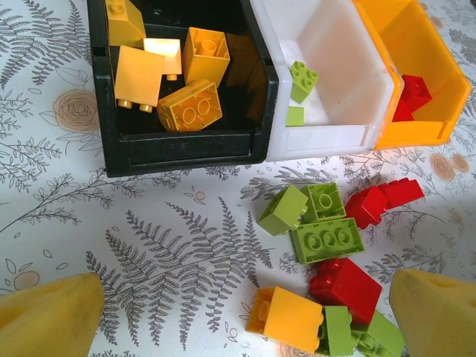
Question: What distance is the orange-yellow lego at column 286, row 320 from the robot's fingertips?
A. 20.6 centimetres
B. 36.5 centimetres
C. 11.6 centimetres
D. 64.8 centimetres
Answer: C

